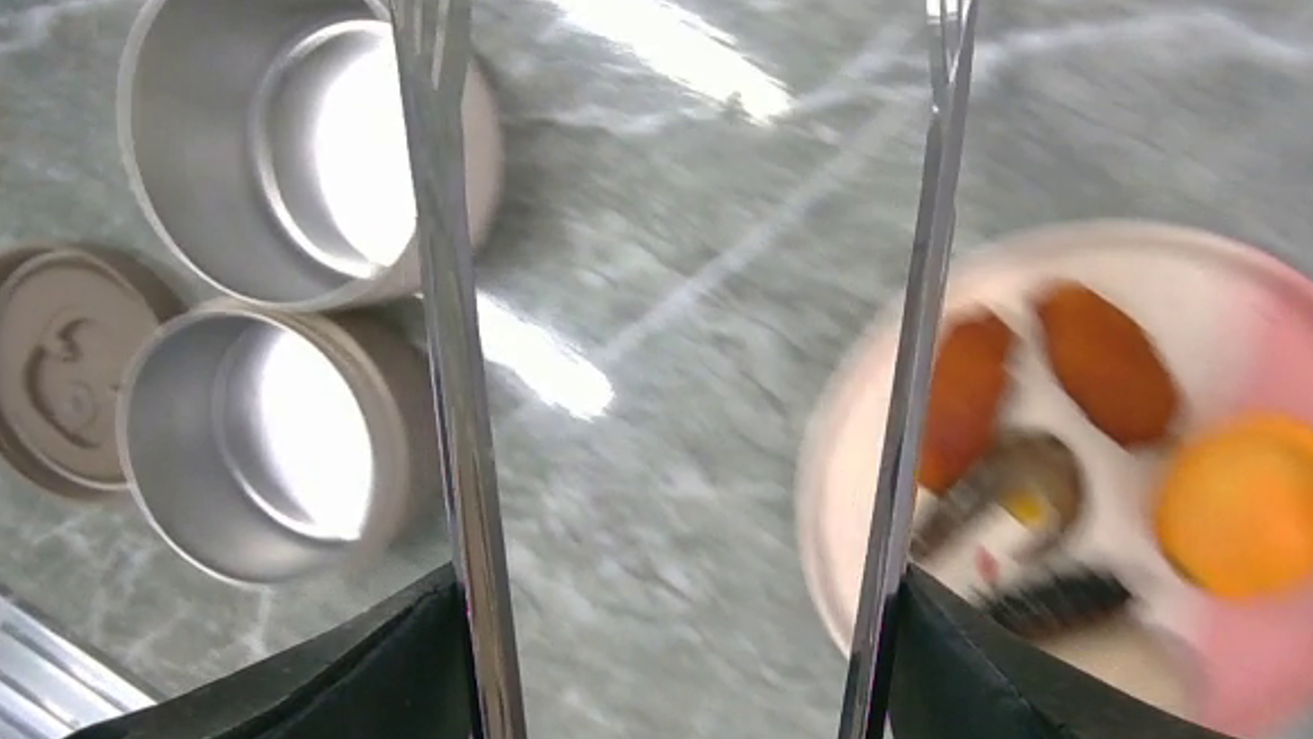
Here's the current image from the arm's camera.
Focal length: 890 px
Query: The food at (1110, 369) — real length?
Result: It's 0.064 meters long.
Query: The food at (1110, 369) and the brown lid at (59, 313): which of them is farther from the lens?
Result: The brown lid is farther.
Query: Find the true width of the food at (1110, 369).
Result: Somewhere near 0.030 meters.
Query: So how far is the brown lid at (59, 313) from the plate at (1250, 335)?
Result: Roughly 0.484 meters in a straight line.
